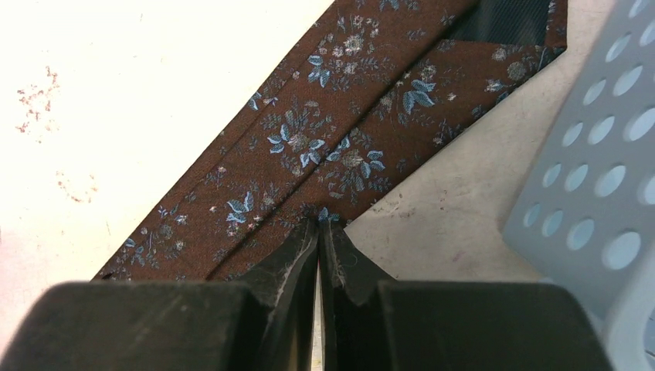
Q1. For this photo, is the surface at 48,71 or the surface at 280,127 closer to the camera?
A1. The surface at 280,127.

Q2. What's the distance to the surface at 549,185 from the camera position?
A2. 11.1 centimetres.

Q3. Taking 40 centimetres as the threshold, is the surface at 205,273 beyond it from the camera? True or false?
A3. False.

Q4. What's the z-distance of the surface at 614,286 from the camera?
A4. 6.5 centimetres.

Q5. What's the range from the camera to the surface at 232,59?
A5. 15.3 centimetres.

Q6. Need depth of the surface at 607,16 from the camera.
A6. 12.7 centimetres.

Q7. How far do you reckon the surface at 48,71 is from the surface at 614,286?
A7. 23.6 centimetres.

